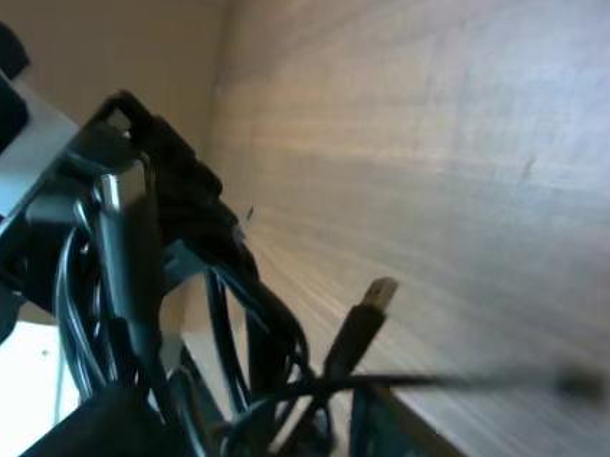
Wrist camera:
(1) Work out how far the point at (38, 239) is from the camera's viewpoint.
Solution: 16.8 cm, roughly.
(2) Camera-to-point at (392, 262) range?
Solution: I'd say 39.0 cm.
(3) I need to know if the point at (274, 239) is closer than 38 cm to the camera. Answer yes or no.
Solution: No
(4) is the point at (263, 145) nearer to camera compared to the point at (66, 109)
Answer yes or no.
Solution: Yes
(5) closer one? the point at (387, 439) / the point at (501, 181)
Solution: the point at (387, 439)
